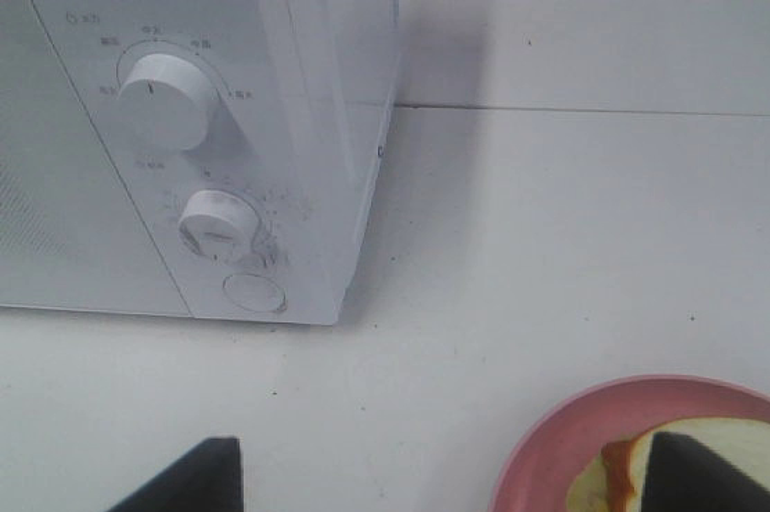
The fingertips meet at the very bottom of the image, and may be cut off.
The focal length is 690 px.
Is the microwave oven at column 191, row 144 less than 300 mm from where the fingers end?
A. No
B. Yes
B. Yes
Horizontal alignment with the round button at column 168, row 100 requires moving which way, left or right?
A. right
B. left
B. left
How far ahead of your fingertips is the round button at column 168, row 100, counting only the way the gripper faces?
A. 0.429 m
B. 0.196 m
B. 0.196 m
